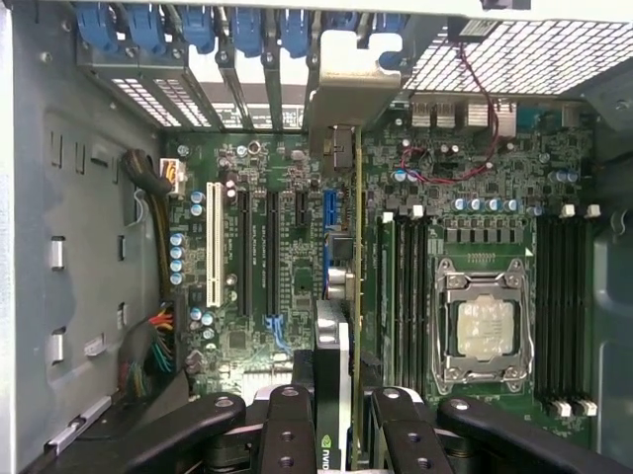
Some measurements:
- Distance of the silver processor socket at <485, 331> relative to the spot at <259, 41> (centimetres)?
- I'd say 24.6cm.
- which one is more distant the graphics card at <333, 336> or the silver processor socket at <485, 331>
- The silver processor socket sits farther back.
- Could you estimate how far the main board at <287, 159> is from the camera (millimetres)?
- About 284mm.
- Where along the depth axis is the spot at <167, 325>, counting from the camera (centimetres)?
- Roughly 25.0cm.
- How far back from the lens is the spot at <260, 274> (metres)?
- The spot at <260, 274> sits about 0.283m away.
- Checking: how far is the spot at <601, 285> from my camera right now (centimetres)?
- I'd estimate 29.7cm.
